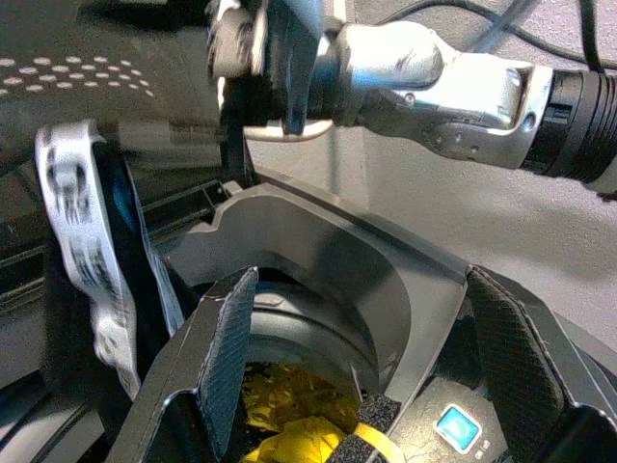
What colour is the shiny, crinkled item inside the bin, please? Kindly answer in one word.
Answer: Yellow
I'd like the distance from the camera to point (355, 106). (Unit: cm) Just the number.
Answer: 20.8
Find out if the point at (82, 232) is farther than 10 cm from the camera
Write 1 for yes and 0 for no.
Answer: 1
How far is point (84, 86) from me, looking through this camera? (Unit: cm) Just the number.
Answer: 35.0
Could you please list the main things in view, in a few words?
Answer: Robot arm, gripper fingers, grey bin, shiny wrapper, printed strap, wall
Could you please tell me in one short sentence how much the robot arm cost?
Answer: I can't tell the robot arm's price from this photo.
